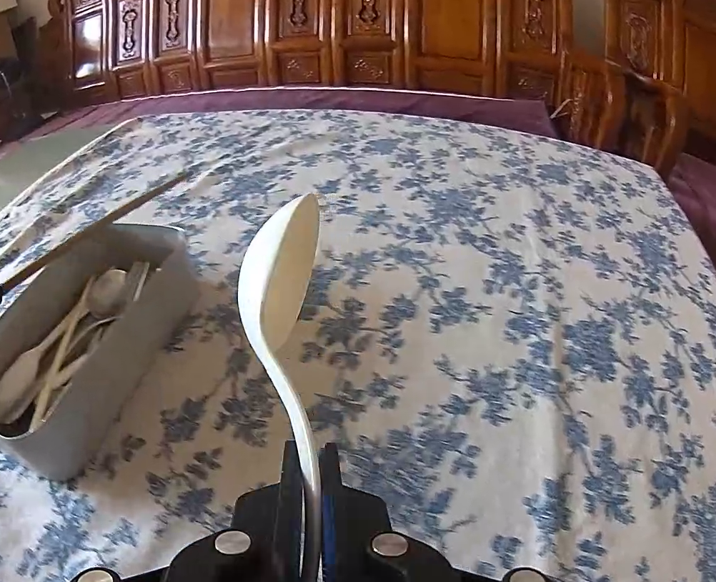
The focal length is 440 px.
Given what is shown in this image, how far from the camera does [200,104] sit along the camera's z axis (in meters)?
1.211

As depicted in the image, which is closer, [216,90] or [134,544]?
[134,544]

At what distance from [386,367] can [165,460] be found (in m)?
0.154

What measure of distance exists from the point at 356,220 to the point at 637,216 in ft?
1.148

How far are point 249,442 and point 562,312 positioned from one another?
258mm

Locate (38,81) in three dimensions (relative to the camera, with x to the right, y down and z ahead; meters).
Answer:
(-1.431, -1.058, 1.491)

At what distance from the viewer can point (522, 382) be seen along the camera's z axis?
0.912 feet

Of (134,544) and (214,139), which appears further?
(214,139)

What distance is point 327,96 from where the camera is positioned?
3.791 ft

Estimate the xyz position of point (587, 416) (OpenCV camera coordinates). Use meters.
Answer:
(0.155, 0.077, 0.256)

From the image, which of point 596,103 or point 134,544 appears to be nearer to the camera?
point 134,544

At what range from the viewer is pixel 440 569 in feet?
0.222

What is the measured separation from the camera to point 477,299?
0.341 metres

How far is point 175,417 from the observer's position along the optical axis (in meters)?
0.258

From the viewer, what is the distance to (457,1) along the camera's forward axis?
41.81 inches

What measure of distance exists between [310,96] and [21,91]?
138.5 cm

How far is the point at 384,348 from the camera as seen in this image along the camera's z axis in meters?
0.302

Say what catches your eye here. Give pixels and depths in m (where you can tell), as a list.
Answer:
- bin [98, 432]: 0.235 m
- chopstick [141, 201]
